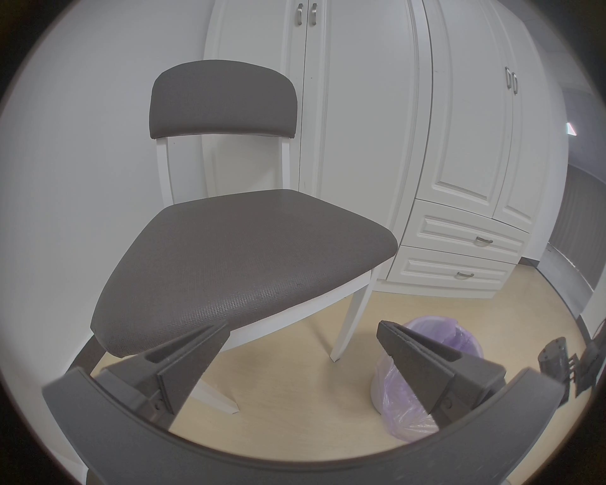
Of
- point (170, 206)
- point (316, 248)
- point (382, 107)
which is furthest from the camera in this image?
point (382, 107)

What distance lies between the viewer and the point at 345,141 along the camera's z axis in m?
0.443

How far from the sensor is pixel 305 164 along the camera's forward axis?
1.647ft

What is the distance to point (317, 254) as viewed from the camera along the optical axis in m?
0.173

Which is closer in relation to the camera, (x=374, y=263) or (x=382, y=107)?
(x=374, y=263)

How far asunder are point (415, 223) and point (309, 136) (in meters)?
0.467

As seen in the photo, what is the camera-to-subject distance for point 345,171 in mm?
491

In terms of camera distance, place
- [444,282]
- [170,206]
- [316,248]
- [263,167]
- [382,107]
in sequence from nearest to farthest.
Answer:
1. [316,248]
2. [170,206]
3. [382,107]
4. [263,167]
5. [444,282]

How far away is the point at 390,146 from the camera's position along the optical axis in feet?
1.381

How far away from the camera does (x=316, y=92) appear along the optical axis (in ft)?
1.252

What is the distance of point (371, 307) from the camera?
0.635 metres

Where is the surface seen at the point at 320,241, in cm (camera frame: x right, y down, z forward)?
(2.1, -0.2, 19.6)

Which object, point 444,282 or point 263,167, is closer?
point 263,167

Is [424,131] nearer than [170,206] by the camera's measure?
No

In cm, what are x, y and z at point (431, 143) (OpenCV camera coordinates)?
(40.4, -31.1, 38.1)

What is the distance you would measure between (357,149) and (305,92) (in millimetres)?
238

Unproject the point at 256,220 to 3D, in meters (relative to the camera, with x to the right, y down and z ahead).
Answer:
(-0.070, -0.034, 0.238)

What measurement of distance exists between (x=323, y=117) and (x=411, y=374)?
57.1 centimetres

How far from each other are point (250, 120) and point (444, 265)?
88.2 cm

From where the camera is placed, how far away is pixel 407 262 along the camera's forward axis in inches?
23.50

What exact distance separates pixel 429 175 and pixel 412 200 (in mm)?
103

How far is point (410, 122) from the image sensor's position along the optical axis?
14.52 inches

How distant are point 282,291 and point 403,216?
1.808 feet
